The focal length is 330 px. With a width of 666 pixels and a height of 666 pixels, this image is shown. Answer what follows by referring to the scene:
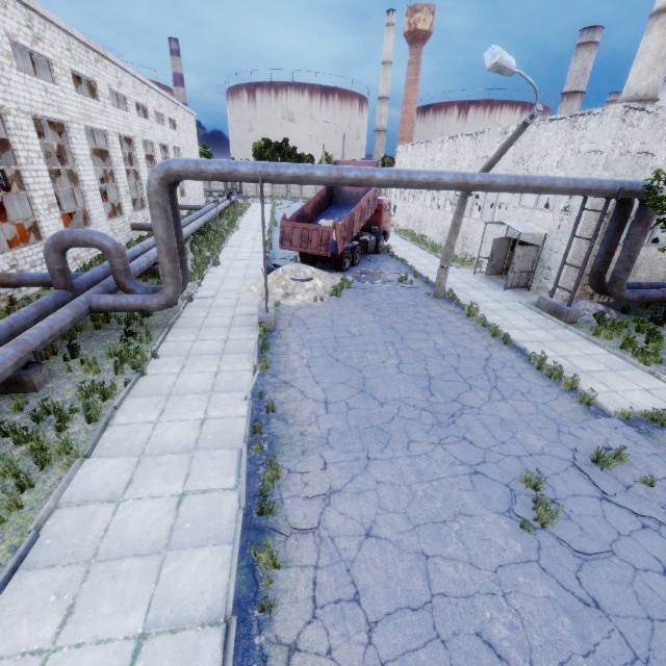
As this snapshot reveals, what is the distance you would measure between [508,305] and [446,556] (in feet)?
42.5

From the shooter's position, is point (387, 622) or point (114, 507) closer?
point (387, 622)

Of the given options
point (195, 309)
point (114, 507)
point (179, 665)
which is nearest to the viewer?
point (179, 665)

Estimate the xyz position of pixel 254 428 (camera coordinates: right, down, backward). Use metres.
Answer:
(-1.69, 2.05, -7.18)

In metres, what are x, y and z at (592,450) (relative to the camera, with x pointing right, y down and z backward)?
(5.62, 2.53, -7.21)

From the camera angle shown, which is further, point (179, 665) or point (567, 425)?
point (567, 425)

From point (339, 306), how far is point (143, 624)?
11567 mm

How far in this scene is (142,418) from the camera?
7.55 m

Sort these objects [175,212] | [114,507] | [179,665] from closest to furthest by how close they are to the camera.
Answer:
1. [179,665]
2. [114,507]
3. [175,212]

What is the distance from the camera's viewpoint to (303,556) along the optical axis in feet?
16.5

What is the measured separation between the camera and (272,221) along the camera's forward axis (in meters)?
35.2

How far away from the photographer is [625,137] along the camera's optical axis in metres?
13.1

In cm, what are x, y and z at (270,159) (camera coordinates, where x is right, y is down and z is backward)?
(-1266, -3483, -6694)

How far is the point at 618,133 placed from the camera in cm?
1295

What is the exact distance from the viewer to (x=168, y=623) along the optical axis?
419 centimetres

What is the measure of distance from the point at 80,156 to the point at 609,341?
26.5m

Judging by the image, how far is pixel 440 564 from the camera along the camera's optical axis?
16.4ft

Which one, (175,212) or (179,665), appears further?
(175,212)

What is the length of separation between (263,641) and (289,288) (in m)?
12.5

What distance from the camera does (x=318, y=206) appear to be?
2022cm

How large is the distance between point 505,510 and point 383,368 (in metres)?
4.80

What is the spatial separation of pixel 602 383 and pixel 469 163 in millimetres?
18291

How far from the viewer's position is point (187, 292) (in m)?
13.8
